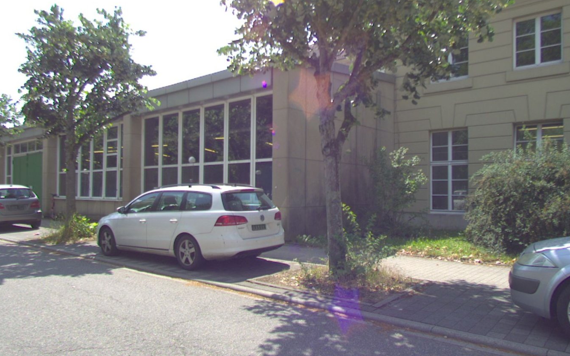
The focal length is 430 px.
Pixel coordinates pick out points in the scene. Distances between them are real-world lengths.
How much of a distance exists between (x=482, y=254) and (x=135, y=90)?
9897 mm

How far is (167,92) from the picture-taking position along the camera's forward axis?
1404cm

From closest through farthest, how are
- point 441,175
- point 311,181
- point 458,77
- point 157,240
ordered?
point 458,77, point 157,240, point 311,181, point 441,175

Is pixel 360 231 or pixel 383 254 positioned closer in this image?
pixel 360 231

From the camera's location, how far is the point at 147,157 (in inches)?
649

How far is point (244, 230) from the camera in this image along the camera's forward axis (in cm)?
711

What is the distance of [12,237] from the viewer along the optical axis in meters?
13.6

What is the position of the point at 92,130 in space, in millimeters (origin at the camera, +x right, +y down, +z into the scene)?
(-5707, -1380, 12516)

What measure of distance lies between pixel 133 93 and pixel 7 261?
5.61m

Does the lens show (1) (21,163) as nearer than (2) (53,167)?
No

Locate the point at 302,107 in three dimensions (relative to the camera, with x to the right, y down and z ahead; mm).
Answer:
(459, -1792, 11233)

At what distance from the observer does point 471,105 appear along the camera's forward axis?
13752mm

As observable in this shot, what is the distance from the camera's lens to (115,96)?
513 inches

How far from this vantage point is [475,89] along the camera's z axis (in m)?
13.7

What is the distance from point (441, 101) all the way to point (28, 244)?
43.8ft

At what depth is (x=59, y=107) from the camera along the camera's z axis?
13.4 meters

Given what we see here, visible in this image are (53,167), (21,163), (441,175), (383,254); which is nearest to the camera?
(383,254)

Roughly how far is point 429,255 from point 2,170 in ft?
87.0

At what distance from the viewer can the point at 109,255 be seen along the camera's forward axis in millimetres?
8974

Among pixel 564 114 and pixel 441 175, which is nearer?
pixel 564 114

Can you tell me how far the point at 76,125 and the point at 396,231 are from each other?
9.62 meters

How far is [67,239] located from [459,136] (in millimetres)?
13474

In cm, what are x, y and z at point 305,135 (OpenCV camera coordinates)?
(54, -110, 1129)
